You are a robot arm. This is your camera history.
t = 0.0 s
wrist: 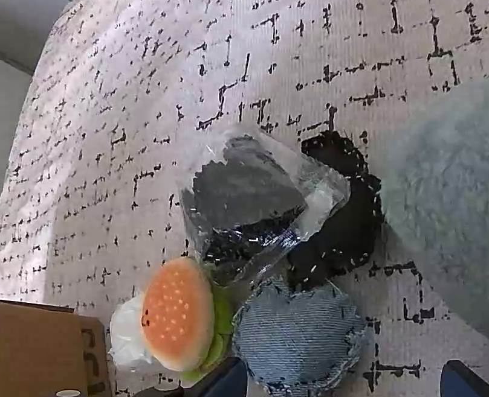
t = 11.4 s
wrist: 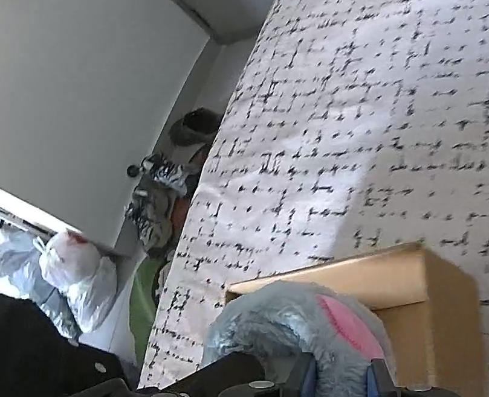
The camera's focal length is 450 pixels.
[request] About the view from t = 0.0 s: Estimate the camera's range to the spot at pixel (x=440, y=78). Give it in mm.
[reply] It's about 194 mm away.
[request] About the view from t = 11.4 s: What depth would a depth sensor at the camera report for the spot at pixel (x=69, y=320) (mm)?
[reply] Depth: 1432 mm.
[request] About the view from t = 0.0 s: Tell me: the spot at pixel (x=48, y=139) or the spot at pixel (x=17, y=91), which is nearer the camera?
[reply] The spot at pixel (x=48, y=139).
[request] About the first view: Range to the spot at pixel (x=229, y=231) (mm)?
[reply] Maybe 195 mm.
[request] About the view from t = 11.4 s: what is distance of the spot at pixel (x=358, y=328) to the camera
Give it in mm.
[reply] Estimated at 138 mm.
